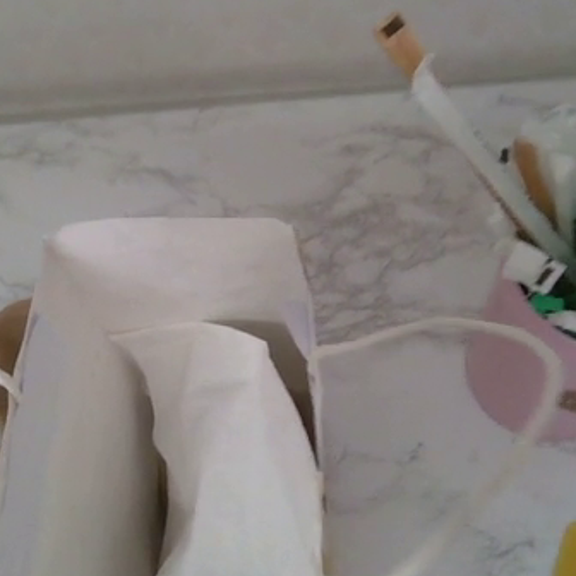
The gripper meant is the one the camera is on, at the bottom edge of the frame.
Input: how far is the hand from the paper bag at (179, 312) at the finger tips
Round it. Write numbers in words.
Output: Twenty-five centimetres
